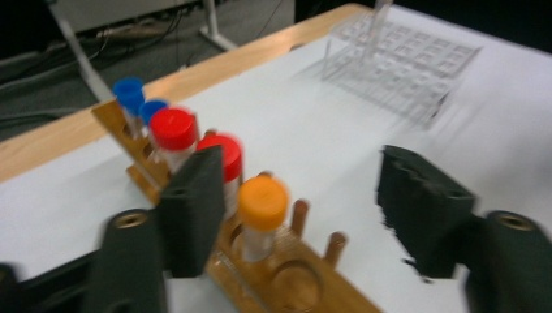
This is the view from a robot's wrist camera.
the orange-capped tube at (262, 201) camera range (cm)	11
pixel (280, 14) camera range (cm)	210
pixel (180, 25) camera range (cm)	196
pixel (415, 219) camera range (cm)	8
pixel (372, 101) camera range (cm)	36
